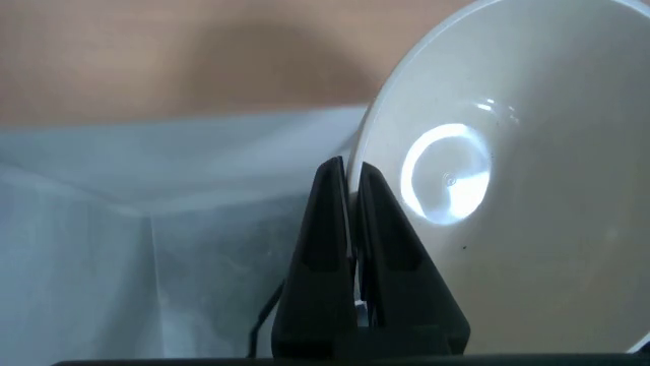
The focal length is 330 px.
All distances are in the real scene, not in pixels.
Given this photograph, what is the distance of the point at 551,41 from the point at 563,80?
0.021 meters

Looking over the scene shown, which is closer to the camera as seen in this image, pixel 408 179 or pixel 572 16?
pixel 572 16

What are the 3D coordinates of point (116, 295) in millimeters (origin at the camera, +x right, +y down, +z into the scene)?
(-371, 192, 587)

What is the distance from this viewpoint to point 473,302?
0.157 metres

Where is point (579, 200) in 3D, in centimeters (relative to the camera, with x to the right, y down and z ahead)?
(12.1, 0.6, 15.5)

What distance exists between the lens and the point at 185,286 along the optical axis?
83.6cm

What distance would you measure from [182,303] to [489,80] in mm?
874

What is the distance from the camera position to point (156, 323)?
793 millimetres

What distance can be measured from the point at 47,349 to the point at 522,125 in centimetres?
51.0

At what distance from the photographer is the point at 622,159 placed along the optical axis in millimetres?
143

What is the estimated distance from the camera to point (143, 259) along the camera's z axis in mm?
758

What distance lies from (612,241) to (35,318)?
1.656 feet

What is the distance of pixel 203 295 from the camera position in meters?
0.843

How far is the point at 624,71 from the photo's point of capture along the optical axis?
128 millimetres

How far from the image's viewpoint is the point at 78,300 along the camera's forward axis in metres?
0.456

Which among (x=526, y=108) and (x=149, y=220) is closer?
(x=526, y=108)

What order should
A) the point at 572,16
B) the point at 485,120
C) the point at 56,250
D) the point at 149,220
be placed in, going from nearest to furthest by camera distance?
the point at 572,16 → the point at 485,120 → the point at 56,250 → the point at 149,220

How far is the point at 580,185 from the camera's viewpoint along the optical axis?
0.154 meters

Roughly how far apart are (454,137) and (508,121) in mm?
27

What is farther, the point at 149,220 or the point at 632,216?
the point at 149,220

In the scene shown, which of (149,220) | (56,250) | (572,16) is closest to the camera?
(572,16)

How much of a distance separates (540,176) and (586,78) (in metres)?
0.048

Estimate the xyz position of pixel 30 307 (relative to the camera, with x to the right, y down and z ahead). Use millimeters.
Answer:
(-315, 129, 353)
